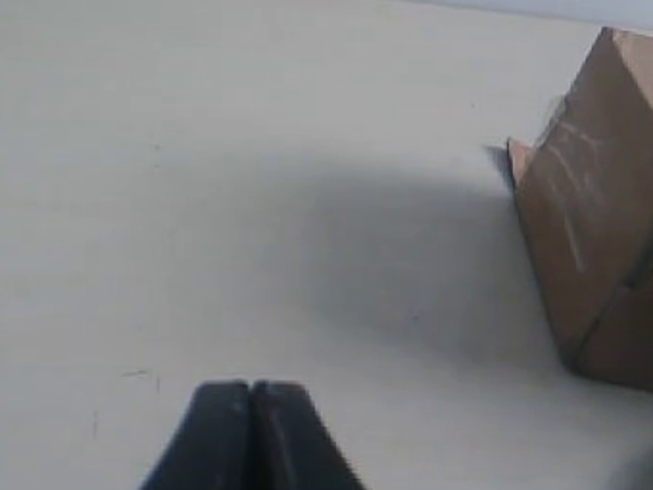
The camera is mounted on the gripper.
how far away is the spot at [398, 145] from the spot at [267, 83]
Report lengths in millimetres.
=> About 88 millimetres
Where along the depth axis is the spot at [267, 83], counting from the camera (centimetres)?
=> About 55.9 centimetres
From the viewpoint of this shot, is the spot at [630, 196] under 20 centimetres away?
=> No
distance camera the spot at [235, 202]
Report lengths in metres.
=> About 0.456 metres
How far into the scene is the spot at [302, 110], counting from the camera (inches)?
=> About 21.4 inches
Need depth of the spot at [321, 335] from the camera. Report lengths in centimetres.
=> About 39.6 centimetres
